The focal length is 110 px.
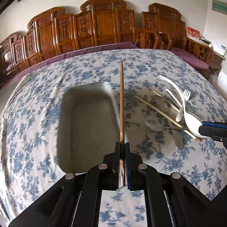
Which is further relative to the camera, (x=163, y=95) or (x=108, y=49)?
(x=108, y=49)

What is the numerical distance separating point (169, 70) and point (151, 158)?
405 mm

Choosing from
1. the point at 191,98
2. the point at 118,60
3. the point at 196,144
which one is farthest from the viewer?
the point at 118,60

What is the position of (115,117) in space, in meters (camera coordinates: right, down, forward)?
(0.005, 0.010, 0.263)

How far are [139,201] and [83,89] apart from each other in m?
0.29

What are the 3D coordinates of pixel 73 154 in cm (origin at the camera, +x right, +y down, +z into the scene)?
(-8.6, 8.6, 20.7)

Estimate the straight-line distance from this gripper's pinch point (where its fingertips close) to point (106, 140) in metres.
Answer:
0.10

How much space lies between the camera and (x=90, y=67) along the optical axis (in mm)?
446

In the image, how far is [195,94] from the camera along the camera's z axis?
31.2 centimetres

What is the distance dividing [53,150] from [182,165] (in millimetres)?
290

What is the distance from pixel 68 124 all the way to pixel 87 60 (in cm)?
39.0

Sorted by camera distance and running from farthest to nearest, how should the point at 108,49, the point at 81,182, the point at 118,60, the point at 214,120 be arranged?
the point at 108,49 > the point at 118,60 > the point at 214,120 > the point at 81,182

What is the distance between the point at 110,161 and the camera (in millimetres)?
90

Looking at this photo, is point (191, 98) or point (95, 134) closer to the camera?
point (95, 134)

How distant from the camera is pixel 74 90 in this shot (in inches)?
10.54

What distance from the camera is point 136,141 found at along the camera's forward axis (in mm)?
220

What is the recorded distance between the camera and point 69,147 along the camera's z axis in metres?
0.21

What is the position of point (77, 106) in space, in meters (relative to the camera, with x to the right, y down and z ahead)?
(-0.104, -0.022, 0.292)

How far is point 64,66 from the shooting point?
19.12 inches

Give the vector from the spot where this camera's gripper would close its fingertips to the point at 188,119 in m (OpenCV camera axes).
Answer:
(0.108, -0.033, 0.014)

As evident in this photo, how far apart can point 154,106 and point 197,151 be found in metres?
0.17

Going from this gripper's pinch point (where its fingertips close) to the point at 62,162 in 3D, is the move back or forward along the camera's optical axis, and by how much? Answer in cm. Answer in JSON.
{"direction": "forward", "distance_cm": 3.0}

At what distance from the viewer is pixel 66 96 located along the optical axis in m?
0.26

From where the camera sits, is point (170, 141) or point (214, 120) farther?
point (214, 120)

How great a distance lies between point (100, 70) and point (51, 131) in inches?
11.75

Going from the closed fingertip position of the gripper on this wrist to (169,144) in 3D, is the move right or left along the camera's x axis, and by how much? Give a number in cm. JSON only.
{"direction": "right", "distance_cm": 11.4}

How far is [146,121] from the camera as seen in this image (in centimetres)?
25.2
